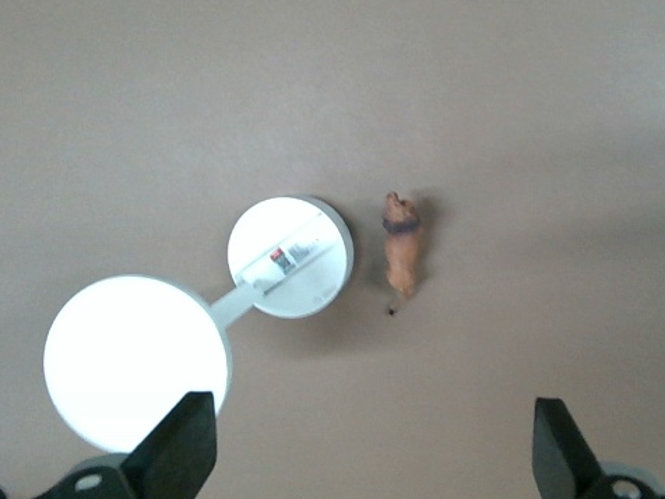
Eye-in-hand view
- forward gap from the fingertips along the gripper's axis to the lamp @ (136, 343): 0.178 m
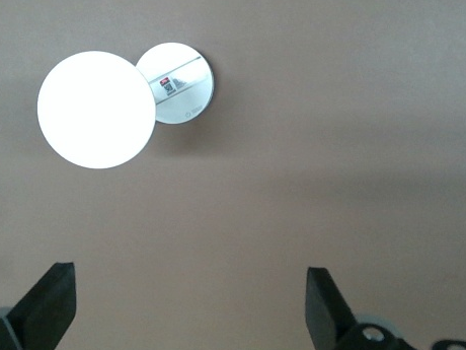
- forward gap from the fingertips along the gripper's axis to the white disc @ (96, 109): 0.237 m
